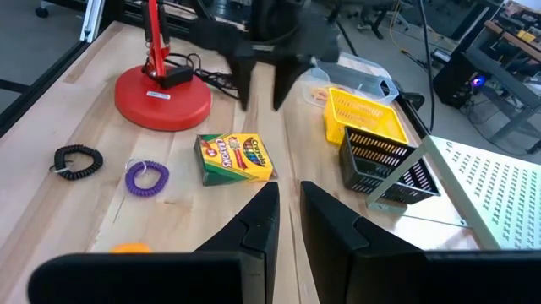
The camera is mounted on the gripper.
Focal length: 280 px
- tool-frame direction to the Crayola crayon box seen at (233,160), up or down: down
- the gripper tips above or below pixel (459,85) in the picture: below
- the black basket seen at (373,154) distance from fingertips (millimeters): 448
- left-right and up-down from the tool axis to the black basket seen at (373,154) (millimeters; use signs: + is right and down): 185, 136
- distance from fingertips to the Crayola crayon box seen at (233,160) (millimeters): 280
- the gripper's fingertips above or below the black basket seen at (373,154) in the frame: below
